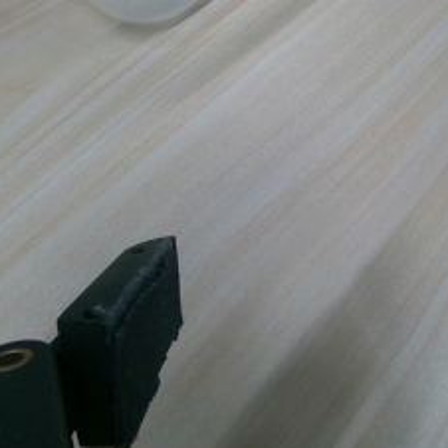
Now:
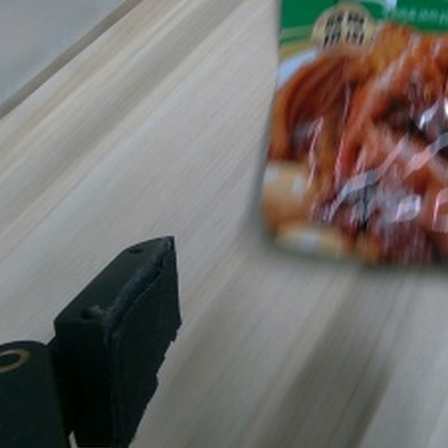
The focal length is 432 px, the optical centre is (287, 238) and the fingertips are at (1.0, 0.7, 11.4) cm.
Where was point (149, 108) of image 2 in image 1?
[303, 21]
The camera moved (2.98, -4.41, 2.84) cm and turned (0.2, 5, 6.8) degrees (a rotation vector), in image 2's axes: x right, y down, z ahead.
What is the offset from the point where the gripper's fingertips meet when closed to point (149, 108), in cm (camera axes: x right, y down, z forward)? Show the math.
Match in image 1: (303, 21)
Lens distortion: small
With the camera's turn undone = (303, 21) rotated by (-0.2, -5, -6.8) degrees = (240, 24)
Shift in x = 240 - 149 = 91 px
Pixels from centre = 240 - 287 = -47 px
Depth = (focal length × move right - pixels from centre × move ahead) / shift = (432 × 2.98 - (-47) × 2.84) / 91 = (1287.36 - (-133.48)) / 91 = 1420.84 / 91 = 15.6 cm
Right of the camera = (x - centre x) × depth / focal length = (149 - 287) × 15.6 / 432 = -5.0 cm
Down from the camera = (y - centre y) × depth / focal length = (108 - 238) × 15.6 / 432 = -4.7 cm
Offset = (right, down, depth) - fingertips = (-5.0, -4.7, 15.6) - (1.0, 0.7, 11.4) = (-6.0, -5.4, 4.2) cm
If I closed now, would that point be between the fingertips? no
